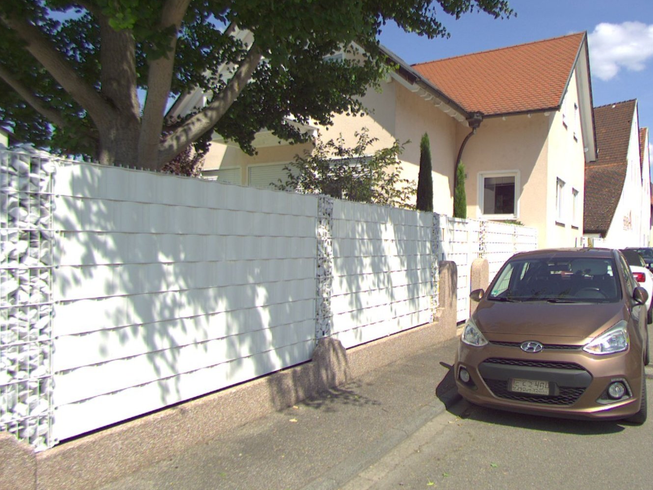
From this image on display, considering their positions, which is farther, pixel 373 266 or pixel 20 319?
pixel 373 266

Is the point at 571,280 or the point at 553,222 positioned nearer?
the point at 571,280

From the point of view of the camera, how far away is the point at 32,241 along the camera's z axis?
9.49ft

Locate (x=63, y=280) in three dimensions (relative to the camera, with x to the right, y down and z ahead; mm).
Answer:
(-1555, 206, 3059)

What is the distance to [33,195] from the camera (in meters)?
2.88

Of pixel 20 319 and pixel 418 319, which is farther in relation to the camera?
pixel 418 319

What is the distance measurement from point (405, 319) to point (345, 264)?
1.67 metres

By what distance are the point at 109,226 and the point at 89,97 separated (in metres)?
1.98

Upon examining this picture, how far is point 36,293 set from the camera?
2.91 m

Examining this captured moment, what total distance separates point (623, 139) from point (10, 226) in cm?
3357

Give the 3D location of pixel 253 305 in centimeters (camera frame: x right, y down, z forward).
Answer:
(-62, 50, 430)

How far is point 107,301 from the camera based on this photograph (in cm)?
328

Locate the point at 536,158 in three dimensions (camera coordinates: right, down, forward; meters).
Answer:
(6.02, -2.38, 13.42)

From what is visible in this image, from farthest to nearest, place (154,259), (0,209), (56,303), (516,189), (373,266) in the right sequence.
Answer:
(516,189) → (373,266) → (154,259) → (56,303) → (0,209)

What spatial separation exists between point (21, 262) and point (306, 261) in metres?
2.49

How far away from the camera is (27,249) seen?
2.88m

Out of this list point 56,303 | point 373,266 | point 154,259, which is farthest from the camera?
point 373,266

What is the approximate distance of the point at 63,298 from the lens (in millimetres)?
2980

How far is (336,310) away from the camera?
5.30m

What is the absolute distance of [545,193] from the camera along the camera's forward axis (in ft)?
43.7

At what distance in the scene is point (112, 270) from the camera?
3.30 m

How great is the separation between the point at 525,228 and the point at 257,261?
9622 mm

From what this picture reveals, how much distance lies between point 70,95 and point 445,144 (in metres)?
11.4
